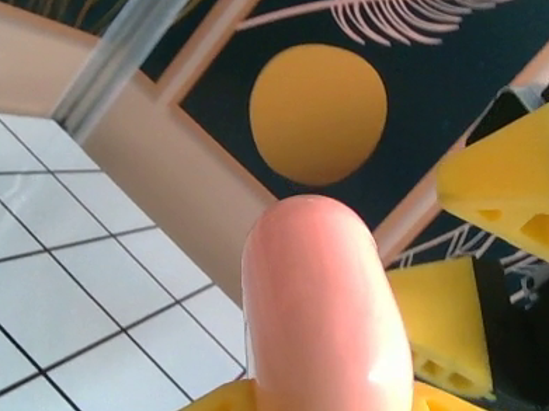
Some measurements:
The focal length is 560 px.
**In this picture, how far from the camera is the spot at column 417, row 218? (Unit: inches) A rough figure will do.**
~27 inches

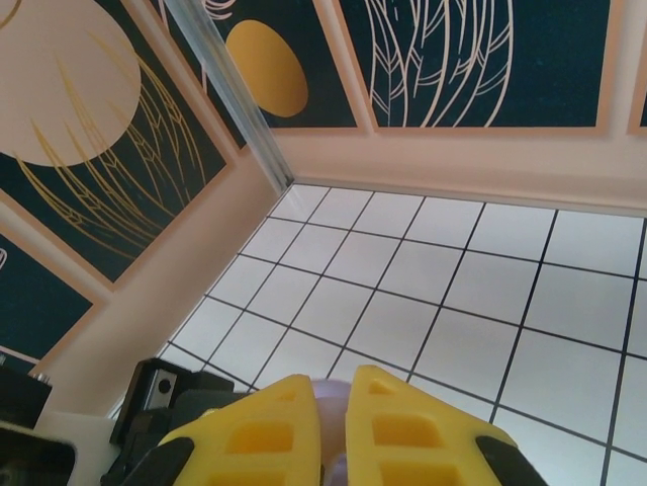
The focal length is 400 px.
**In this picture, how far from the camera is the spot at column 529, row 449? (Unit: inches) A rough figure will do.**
~15 inches

